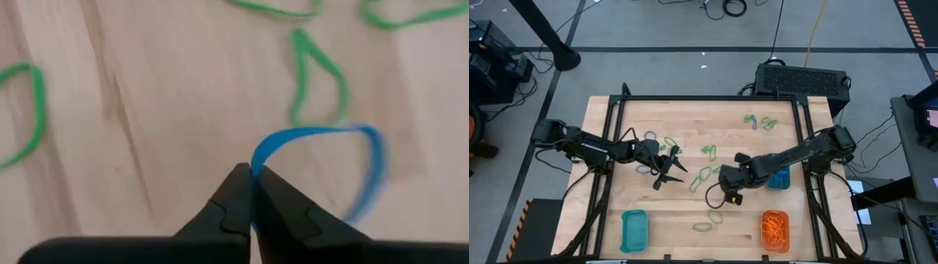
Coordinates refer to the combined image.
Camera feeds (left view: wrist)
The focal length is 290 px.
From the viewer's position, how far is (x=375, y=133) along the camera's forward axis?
0.200m

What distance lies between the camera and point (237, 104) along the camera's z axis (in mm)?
192

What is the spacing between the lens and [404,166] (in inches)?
7.99

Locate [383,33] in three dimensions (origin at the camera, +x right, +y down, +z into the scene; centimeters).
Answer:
(10.1, -6.7, 19.9)

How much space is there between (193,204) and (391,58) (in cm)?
16.5

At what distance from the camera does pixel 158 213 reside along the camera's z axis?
7.45 inches

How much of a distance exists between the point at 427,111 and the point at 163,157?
18.1cm

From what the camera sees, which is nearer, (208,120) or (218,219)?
(218,219)

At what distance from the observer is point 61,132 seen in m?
0.182

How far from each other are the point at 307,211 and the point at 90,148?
157mm

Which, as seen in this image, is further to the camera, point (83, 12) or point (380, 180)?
point (380, 180)

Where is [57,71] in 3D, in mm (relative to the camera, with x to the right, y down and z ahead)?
(-112, -38, 181)

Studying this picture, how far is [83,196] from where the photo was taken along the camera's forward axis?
185 mm

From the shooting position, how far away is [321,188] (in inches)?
7.81

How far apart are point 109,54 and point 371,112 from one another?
0.579 feet

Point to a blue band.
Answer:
(348, 155)

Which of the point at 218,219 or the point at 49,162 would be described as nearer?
the point at 218,219

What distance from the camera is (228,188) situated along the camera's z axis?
82 millimetres
